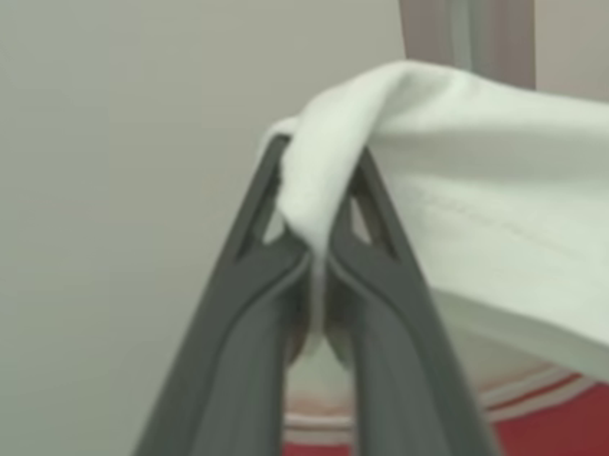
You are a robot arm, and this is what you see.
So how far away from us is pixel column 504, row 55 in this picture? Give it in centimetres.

41.1 cm

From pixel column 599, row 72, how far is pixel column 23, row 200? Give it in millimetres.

356 mm

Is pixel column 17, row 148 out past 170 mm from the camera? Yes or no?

yes

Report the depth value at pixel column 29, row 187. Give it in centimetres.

40.1 cm

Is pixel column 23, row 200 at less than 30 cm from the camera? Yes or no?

no

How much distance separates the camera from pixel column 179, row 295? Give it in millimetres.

463 mm

